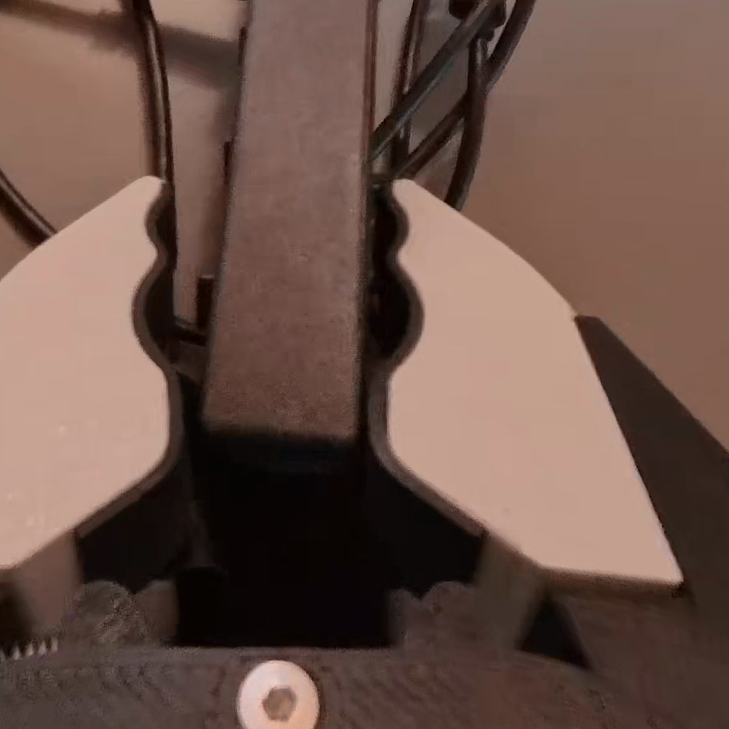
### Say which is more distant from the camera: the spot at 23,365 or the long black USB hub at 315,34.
the long black USB hub at 315,34

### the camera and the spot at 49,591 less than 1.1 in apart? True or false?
false

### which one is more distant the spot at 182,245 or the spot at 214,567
the spot at 182,245

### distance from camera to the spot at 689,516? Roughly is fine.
3 in

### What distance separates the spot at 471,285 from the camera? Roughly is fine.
4 in

